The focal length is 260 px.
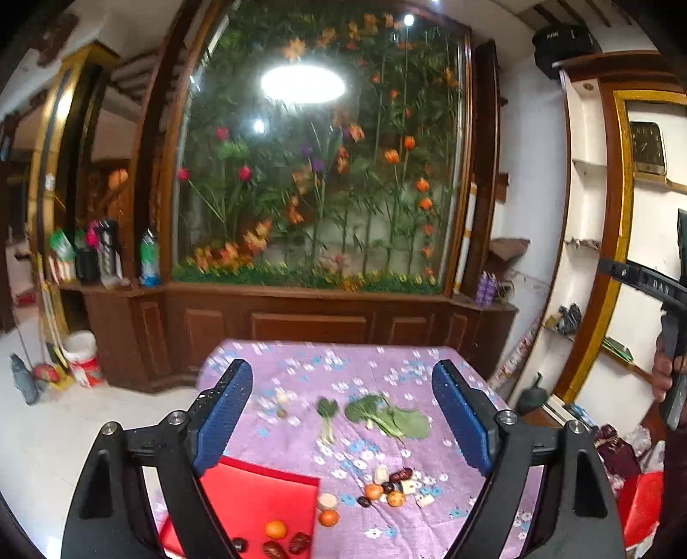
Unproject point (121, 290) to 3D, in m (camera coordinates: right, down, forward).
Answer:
(-1.252, 0.001, 1.103)

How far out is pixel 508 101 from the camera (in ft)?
5.16

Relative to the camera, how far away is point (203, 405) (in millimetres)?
80

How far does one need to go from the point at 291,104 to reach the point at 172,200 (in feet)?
2.79

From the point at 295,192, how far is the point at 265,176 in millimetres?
190

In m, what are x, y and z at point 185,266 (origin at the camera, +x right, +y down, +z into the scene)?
(-0.930, -0.136, 1.362)

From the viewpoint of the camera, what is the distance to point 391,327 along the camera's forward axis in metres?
1.64

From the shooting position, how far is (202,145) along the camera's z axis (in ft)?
3.79

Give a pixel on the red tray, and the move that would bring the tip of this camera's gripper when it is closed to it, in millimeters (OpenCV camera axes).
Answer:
(262, 495), offset (-142, 329, 217)

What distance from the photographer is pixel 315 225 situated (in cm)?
145.3

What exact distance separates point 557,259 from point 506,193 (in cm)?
92.8

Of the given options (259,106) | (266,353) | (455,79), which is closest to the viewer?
(266,353)

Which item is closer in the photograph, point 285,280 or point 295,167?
point 295,167

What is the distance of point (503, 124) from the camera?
169.6 centimetres

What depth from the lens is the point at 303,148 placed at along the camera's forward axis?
1276mm

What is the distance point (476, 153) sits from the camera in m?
1.58

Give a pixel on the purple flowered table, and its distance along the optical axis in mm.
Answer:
[378,374], 782 mm

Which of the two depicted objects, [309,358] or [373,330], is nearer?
[309,358]

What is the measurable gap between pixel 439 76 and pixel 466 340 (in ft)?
6.07
